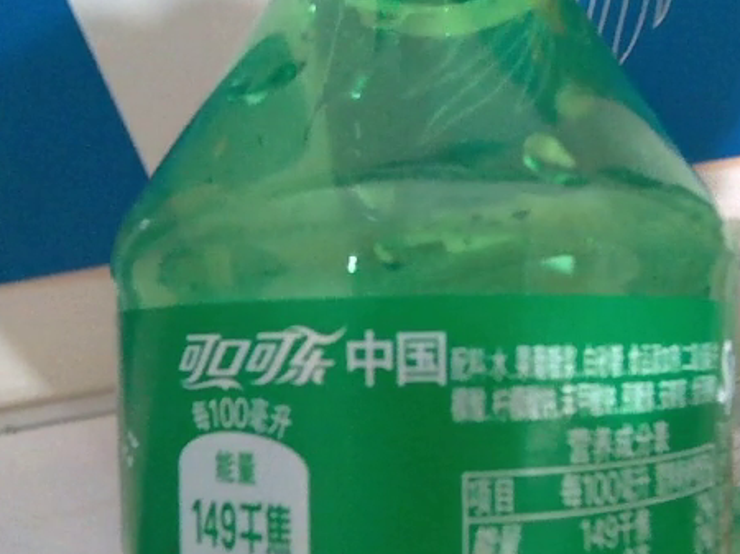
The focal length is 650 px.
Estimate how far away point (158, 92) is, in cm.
39.9
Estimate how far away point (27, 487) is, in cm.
52.7
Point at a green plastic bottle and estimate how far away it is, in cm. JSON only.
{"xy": [421, 263], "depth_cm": 5.6}
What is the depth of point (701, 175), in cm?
53.6
